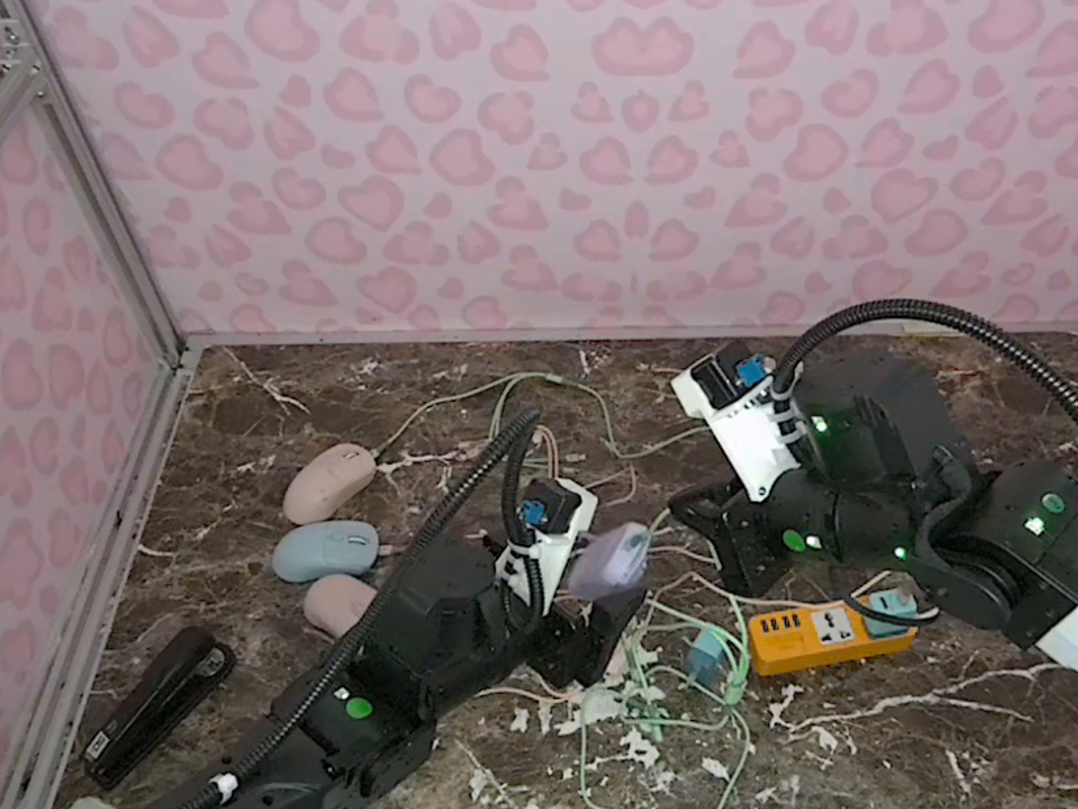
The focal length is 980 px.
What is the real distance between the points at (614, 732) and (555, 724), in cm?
5.5
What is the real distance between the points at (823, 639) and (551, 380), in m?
0.450
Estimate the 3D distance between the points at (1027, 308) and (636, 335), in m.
0.509
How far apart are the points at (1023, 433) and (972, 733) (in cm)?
38.9
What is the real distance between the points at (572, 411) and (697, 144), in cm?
33.6
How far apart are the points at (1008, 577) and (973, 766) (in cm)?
50.6
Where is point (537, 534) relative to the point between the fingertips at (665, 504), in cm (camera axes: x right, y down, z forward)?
-8.9, 1.7, -3.8
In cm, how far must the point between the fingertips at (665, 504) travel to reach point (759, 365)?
15.5
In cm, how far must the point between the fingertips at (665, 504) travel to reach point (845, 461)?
19.5
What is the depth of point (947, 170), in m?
1.102
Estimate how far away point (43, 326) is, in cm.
102.5
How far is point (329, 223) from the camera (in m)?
1.138
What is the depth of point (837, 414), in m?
0.507
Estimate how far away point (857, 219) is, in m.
1.150
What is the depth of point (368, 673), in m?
0.623
